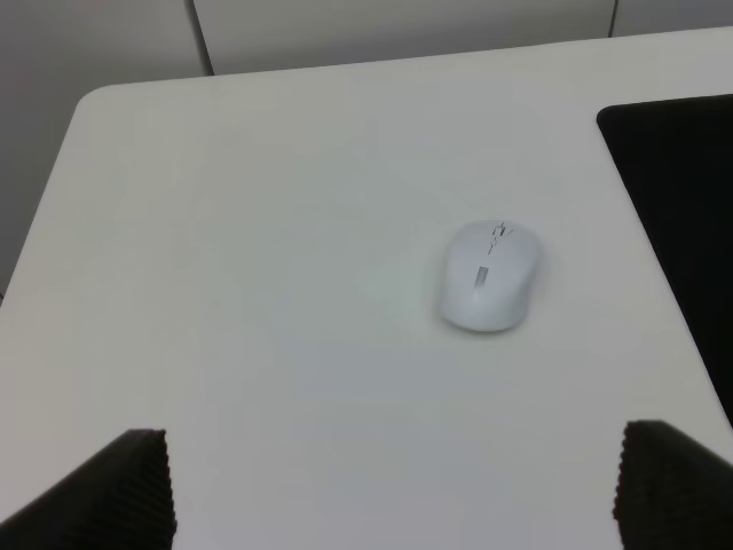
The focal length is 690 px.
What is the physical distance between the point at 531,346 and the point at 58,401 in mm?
271

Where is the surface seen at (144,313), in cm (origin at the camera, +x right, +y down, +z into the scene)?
(-13.7, 2.6, 43.4)

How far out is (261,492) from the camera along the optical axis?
1.166 ft

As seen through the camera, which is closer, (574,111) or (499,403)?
(499,403)

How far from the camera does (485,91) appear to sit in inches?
22.13

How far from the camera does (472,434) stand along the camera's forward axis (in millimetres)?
369

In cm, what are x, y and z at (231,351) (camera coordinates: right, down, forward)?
(-7.9, 4.7, 41.2)

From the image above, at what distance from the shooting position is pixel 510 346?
403mm

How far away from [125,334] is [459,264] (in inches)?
8.22

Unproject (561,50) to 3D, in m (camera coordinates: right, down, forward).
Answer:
(0.165, -0.185, 0.592)

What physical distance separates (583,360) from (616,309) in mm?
43

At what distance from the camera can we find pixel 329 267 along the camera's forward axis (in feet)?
1.48

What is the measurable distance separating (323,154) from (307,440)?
0.767 feet

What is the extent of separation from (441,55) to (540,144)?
138mm

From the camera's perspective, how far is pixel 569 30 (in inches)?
25.61

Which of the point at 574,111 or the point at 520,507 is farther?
the point at 574,111

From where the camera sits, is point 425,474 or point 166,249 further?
point 166,249

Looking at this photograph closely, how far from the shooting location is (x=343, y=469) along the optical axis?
0.36m

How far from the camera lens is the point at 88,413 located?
1.282 ft

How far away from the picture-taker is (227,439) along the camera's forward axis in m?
0.38

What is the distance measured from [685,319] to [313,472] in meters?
0.23
